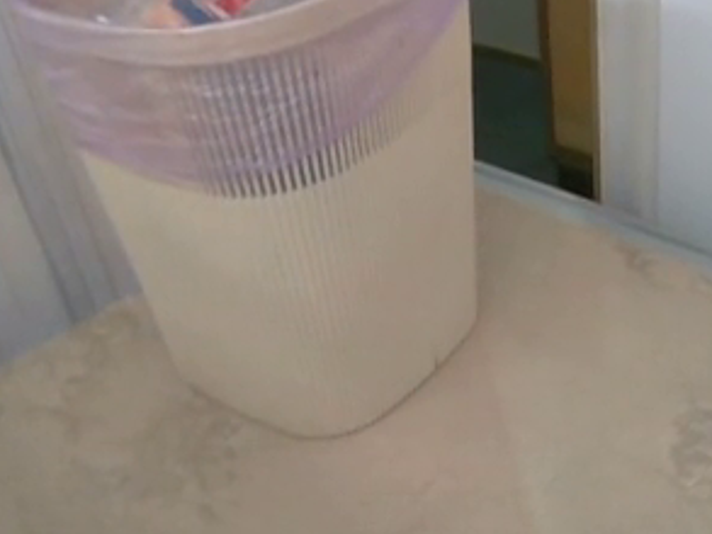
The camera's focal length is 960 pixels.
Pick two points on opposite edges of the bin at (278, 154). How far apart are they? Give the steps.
Physical span ≈ 24.4 cm
Opposite edges: (86, 164), (469, 159)
Apparent span = √((469 - 86)² + (164 - 159)²) = 383 px
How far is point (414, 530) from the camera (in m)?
0.578
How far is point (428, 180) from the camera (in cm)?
58.6
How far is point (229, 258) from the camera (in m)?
0.580
